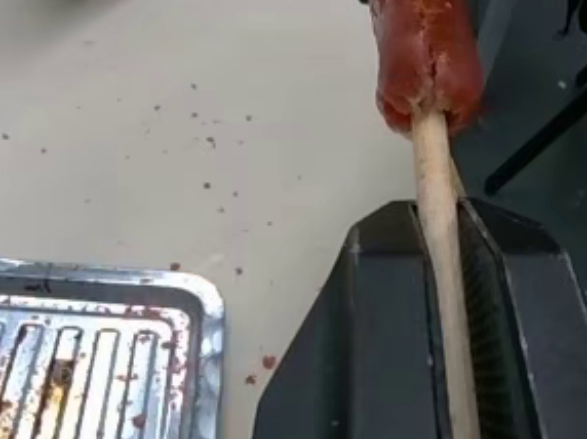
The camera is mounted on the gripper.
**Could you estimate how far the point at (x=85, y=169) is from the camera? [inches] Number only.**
13.7

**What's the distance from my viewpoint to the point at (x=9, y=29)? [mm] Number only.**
421

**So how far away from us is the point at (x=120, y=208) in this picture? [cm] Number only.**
33.0

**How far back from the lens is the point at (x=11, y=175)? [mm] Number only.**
337

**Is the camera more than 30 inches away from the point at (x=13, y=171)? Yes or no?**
No

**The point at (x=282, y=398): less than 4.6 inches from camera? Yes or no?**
Yes

